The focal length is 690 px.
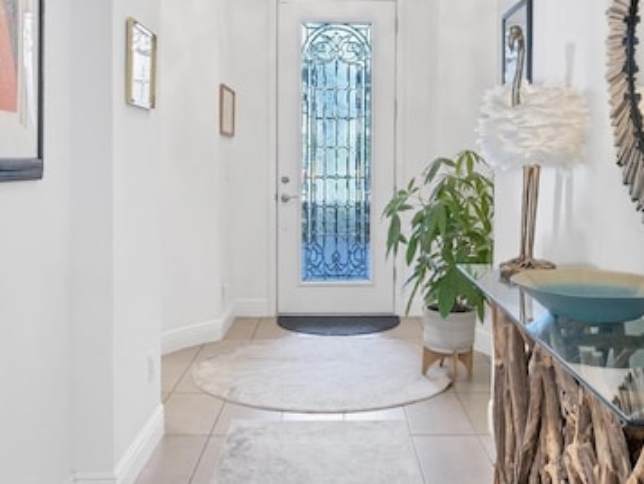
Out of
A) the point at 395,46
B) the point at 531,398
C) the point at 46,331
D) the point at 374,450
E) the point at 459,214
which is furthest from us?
the point at 395,46

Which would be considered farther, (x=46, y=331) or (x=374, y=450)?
(x=374, y=450)

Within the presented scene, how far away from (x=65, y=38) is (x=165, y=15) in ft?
6.63

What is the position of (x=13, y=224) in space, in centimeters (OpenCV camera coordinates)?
(-82, -5, 188)

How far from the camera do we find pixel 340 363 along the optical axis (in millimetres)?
4056

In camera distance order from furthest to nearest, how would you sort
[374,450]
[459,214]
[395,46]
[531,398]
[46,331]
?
[395,46] → [459,214] → [374,450] → [46,331] → [531,398]

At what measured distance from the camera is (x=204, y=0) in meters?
4.35

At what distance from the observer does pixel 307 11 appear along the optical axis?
4.95 metres

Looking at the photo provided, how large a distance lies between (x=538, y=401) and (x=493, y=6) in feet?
10.4

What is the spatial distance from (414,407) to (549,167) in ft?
5.19

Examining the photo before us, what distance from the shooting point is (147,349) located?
2811 millimetres

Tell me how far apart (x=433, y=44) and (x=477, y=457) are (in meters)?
3.01

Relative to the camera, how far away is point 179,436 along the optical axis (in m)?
3.05

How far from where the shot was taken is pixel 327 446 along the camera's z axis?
9.58ft

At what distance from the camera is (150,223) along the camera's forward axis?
110 inches

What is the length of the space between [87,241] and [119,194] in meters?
0.19

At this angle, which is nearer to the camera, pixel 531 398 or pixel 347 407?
pixel 531 398

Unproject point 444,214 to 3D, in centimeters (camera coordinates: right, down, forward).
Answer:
(65, -15, 359)

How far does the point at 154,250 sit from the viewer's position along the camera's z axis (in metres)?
2.85

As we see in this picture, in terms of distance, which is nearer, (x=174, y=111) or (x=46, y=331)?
(x=46, y=331)

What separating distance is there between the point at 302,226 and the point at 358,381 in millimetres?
1686

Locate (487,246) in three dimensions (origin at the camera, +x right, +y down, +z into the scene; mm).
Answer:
(906, 22, 3714)

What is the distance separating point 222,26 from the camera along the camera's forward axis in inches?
183
